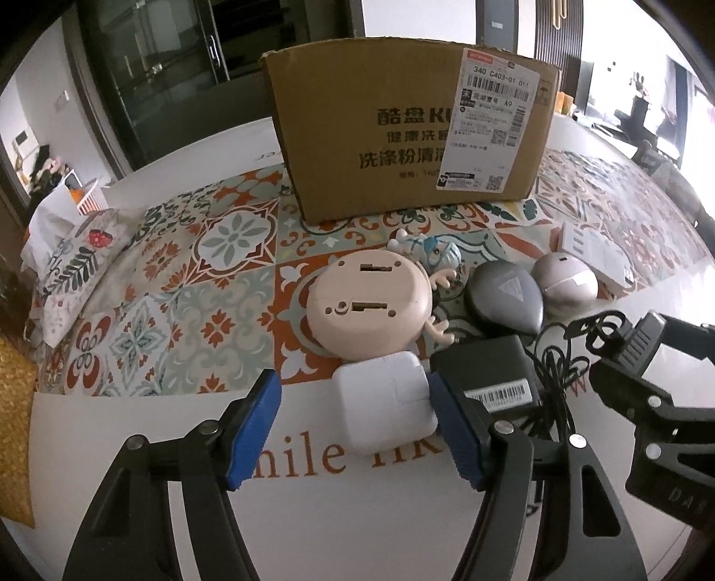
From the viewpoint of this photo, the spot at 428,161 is 7.6 in away.
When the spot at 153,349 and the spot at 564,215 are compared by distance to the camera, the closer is the spot at 153,349.
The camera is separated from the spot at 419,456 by 5.0 in.
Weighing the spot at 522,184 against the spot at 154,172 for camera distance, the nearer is the spot at 522,184.
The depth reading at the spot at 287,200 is 10.5 in.
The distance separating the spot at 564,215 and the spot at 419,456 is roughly 11.1 in.
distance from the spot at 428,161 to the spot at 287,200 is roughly 5.9 in
